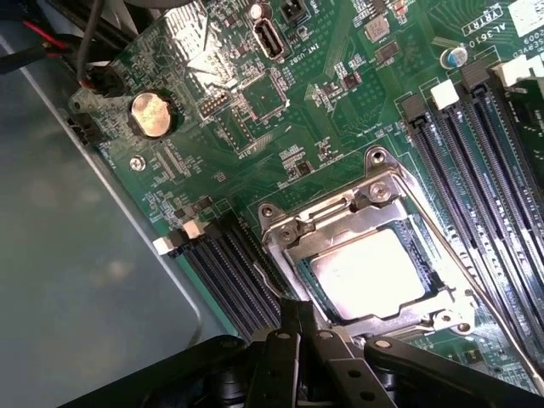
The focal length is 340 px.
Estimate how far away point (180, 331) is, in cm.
17.3
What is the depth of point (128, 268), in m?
0.162
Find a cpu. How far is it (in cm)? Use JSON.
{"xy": [368, 269], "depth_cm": 15.4}
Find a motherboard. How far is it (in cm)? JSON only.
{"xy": [297, 156], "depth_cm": 15.0}
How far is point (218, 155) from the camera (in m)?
0.159
